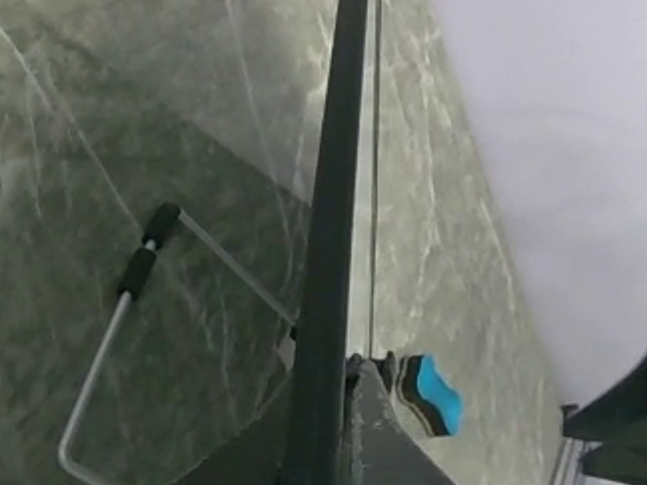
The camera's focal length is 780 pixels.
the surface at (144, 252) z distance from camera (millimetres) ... 387
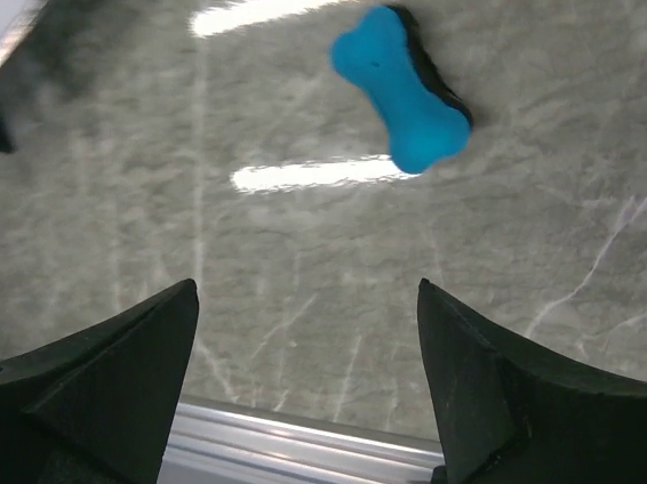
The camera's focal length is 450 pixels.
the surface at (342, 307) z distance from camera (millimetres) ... 290
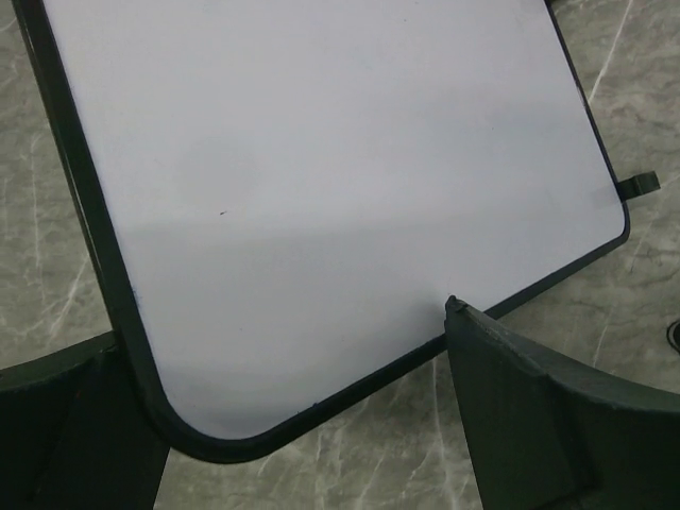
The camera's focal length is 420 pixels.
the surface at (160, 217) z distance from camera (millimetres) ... 108
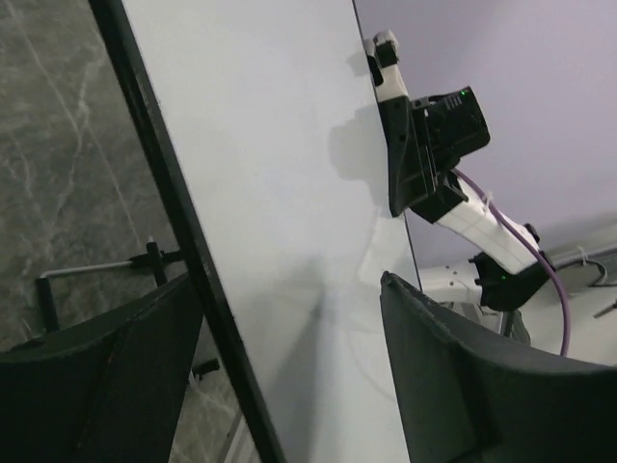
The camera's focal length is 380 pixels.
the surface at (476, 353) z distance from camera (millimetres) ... 71
